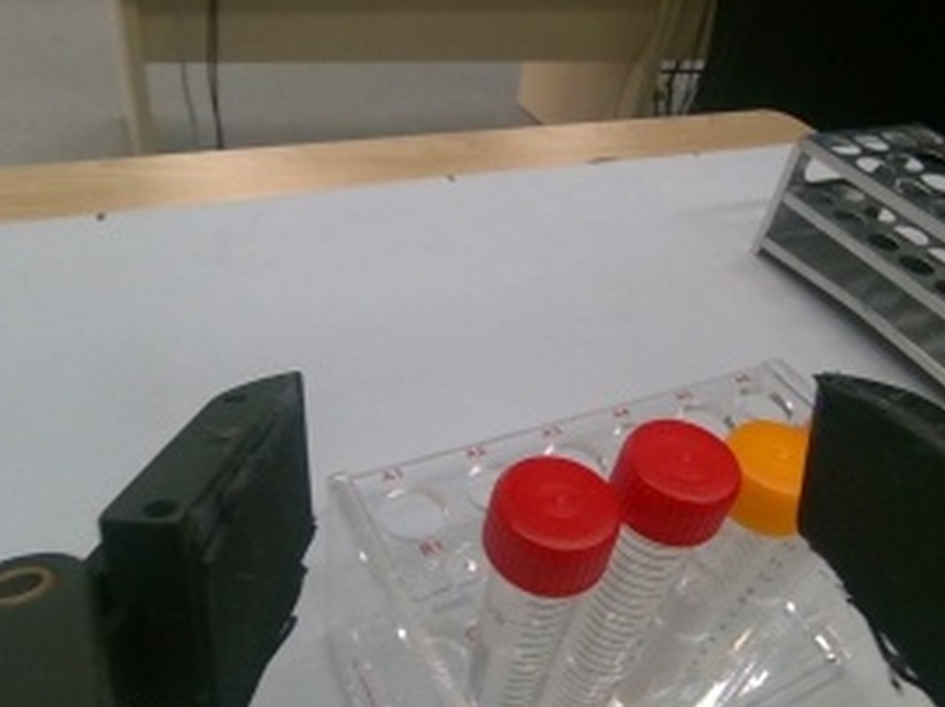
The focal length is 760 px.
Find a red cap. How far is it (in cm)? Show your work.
Location: (551, 519)
Edges: (528, 592), (572, 459)
Size in pixels = sqrt((572 - 528)^2 + (592 - 459)^2) = 140 px
True size: about 2.3 cm
Distance from the camera = focal length * true size / size in pixels = 760 * 2.3 / 140 = 12.5 cm
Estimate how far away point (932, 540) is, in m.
0.078
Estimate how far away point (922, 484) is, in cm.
8.0
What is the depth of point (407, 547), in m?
0.179
